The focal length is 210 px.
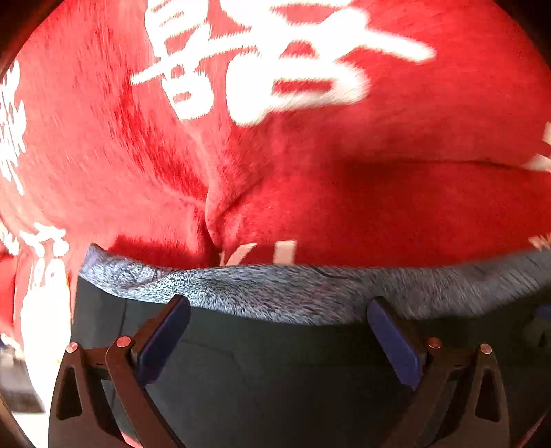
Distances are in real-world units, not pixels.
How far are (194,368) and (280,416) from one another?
6.7cm

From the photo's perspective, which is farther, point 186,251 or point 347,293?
point 186,251

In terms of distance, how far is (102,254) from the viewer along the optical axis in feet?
0.545

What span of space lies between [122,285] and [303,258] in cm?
16.0

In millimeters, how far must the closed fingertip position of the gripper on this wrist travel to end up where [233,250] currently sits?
63

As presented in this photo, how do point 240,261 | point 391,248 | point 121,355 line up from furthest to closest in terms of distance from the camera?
point 240,261, point 391,248, point 121,355

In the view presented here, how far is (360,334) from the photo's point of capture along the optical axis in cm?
10.5

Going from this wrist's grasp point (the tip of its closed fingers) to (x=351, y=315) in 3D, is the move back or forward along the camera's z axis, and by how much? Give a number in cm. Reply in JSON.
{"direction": "back", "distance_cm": 2.3}

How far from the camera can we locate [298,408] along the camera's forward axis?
0.316 ft

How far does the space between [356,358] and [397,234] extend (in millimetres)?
88

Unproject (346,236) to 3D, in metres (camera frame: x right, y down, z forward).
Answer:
(0.050, 0.002, 0.143)

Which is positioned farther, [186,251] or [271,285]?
[186,251]

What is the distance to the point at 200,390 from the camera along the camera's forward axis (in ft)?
0.371

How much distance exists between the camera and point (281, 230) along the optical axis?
6.37 inches

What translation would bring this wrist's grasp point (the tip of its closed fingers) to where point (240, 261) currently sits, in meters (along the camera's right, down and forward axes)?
(-0.028, -0.013, 0.040)

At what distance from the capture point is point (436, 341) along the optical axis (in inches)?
2.38

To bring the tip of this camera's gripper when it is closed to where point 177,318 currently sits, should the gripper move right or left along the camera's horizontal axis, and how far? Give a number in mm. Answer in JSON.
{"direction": "left", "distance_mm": 49}

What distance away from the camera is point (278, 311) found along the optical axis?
0.117 m

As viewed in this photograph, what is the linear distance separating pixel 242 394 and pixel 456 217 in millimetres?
200

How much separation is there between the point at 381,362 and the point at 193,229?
183 mm

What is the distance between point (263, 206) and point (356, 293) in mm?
99

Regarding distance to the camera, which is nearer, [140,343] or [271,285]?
[140,343]

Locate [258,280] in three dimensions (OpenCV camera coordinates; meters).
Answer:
(-0.010, 0.028, 0.123)

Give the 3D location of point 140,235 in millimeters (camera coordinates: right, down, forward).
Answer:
(-144, 2, 192)

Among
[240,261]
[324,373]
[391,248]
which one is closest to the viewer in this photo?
[324,373]

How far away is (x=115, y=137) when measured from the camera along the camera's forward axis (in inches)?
4.27

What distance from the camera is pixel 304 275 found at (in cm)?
11.8
